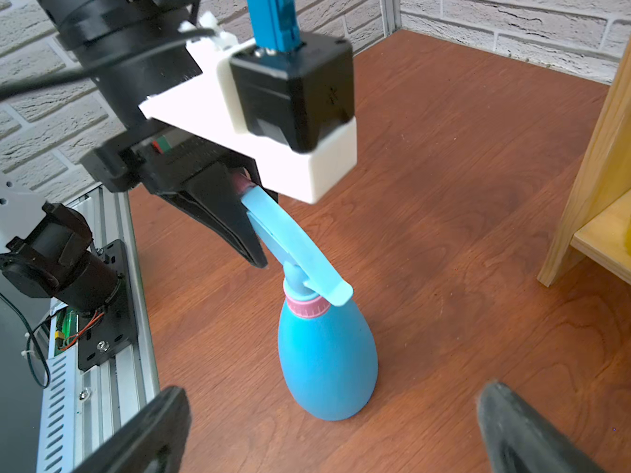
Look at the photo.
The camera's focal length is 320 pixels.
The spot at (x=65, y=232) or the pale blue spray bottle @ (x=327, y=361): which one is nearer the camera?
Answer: the pale blue spray bottle @ (x=327, y=361)
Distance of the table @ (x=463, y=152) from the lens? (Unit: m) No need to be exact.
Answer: 0.45 m
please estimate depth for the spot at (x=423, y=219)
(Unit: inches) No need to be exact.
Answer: 16 in
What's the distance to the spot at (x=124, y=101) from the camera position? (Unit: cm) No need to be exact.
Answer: 16 cm
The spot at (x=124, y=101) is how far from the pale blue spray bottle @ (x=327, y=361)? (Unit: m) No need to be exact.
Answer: 0.20 m
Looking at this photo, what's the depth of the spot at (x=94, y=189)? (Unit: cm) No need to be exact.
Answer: 70 cm
